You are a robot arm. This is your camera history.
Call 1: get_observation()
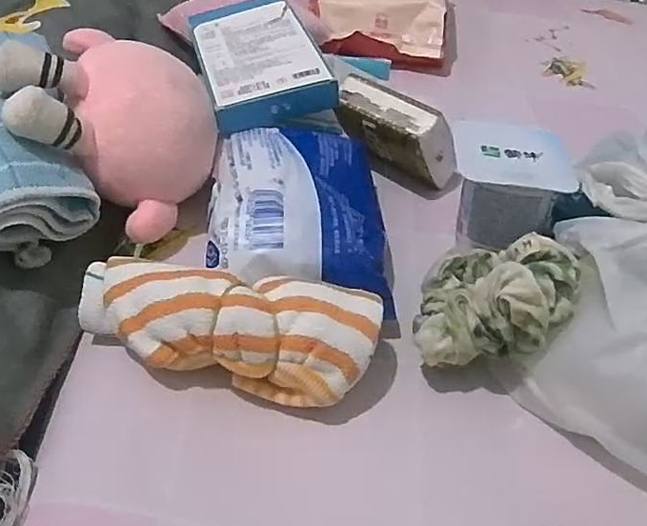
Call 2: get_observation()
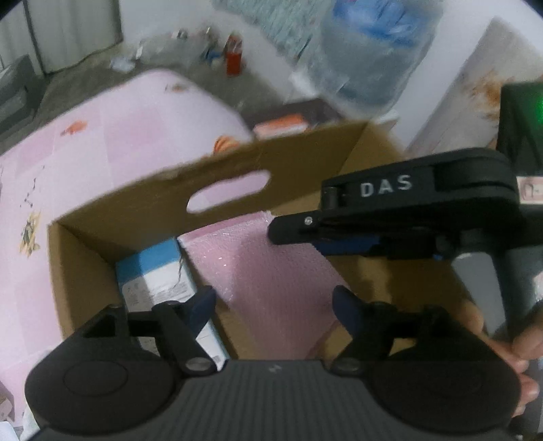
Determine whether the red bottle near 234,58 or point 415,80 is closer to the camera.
point 415,80

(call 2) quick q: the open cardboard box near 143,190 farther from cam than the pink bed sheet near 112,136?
no

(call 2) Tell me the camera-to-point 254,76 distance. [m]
1.215 meters

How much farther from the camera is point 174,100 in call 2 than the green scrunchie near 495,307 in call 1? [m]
0.072 meters

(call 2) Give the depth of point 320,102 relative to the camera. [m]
0.497 meters

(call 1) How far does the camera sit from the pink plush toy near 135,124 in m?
0.342 meters

